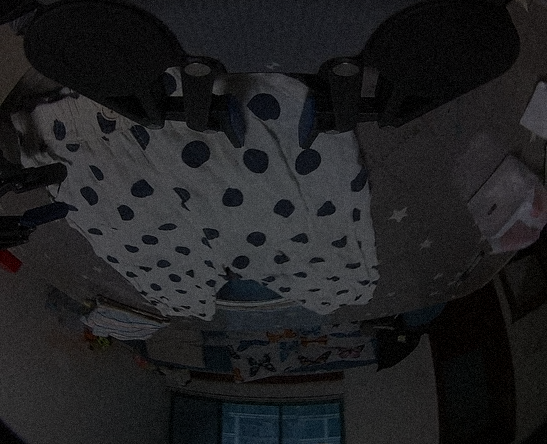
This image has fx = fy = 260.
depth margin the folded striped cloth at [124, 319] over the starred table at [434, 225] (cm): 24.9
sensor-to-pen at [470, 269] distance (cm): 37.1
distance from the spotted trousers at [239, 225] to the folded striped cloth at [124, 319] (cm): 50.6
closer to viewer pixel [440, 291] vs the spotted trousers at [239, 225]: spotted trousers at [239, 225]
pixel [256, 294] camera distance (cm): 41.9
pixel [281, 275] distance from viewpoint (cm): 34.3
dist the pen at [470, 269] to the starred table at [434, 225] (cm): 24.1
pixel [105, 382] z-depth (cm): 154.0
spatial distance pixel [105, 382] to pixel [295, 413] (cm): 199.4
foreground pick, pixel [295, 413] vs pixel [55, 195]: pixel [55, 195]
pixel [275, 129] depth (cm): 15.6
